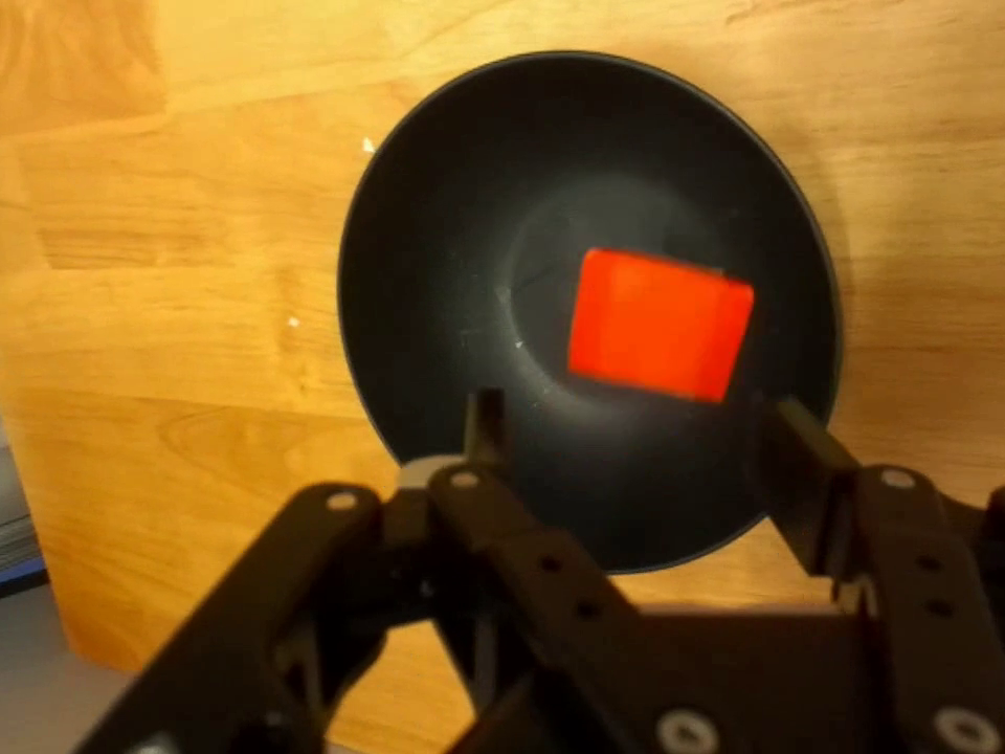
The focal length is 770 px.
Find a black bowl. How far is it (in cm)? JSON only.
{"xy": [565, 155], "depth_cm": 28.7}
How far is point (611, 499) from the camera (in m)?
0.30
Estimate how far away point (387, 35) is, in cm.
31.9
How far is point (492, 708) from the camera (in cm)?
8.2
